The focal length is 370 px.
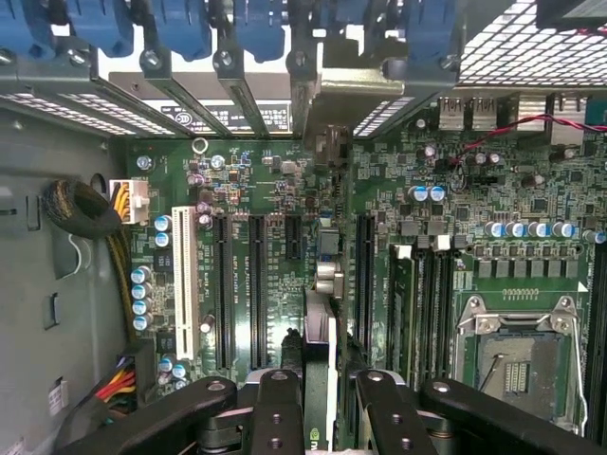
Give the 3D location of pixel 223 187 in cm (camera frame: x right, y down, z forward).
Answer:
(-4.5, -2.6, 21.4)

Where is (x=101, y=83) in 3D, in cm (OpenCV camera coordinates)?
(-5.9, -4.3, 10.8)

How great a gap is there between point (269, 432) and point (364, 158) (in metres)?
0.165

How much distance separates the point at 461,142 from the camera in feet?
0.699

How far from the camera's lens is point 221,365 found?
0.221 m

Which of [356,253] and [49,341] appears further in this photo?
[356,253]

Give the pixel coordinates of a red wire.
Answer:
(504, 129)

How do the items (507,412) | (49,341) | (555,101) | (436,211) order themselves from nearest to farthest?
(507,412) < (49,341) < (555,101) < (436,211)

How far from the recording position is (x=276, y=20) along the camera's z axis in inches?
3.61

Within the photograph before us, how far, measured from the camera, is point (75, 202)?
15.7cm

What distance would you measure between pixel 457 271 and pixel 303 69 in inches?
6.45

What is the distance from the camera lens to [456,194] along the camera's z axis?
21.6cm

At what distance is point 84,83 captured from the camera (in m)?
0.105

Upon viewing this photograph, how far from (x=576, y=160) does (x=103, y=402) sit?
28.5 centimetres

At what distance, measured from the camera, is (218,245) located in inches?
8.45

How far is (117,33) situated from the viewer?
9.1cm

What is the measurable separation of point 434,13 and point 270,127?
107mm

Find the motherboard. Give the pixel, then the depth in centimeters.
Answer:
(266,190), 21.4 centimeters

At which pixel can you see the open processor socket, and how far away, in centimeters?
[516,350], 22.3 centimeters

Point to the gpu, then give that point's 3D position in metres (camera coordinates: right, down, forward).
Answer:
(317, 342), at (0.005, 0.037, 0.125)

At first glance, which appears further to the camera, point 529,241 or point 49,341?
point 529,241
